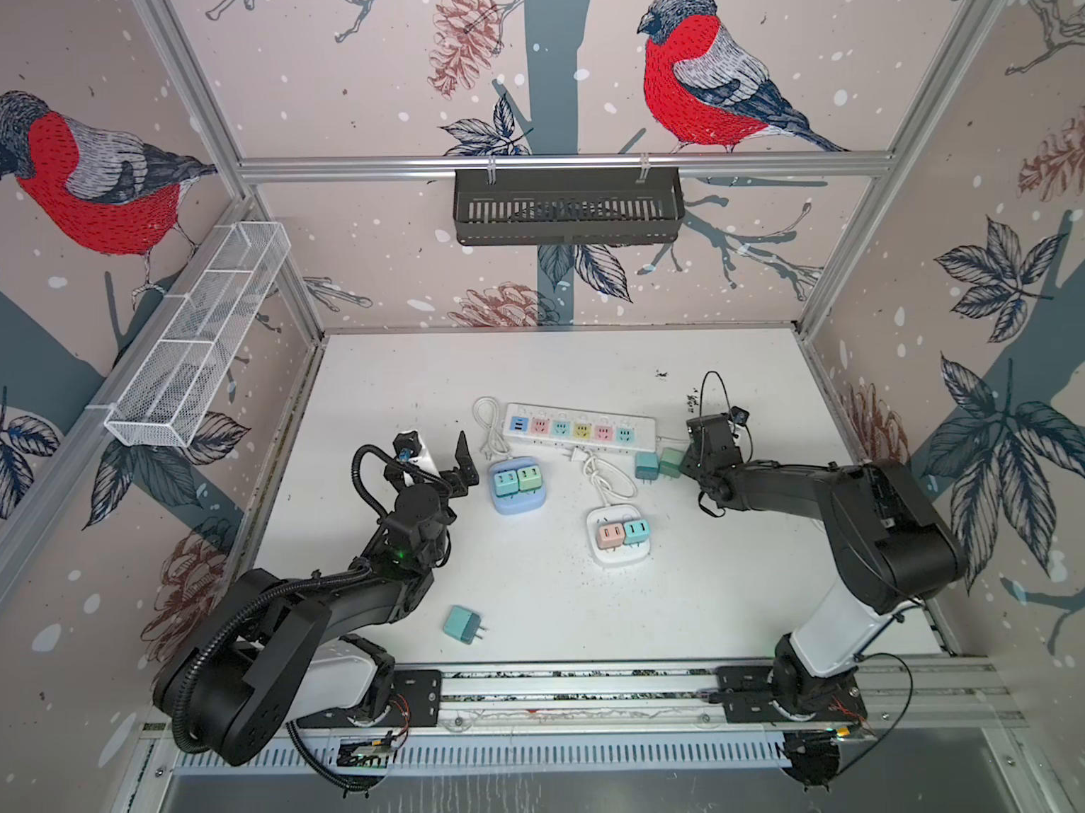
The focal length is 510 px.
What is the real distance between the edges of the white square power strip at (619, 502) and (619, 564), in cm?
10.6
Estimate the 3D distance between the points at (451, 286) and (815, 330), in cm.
88.0
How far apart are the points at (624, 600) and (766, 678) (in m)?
0.226
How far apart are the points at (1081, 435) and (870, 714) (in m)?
0.461
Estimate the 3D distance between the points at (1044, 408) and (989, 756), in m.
0.487
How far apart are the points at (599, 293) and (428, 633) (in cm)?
78.6
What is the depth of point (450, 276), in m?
1.161
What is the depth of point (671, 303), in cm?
122.7
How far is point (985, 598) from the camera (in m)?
0.773
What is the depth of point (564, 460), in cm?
100.0
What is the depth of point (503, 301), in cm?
122.7
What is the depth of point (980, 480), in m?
0.768
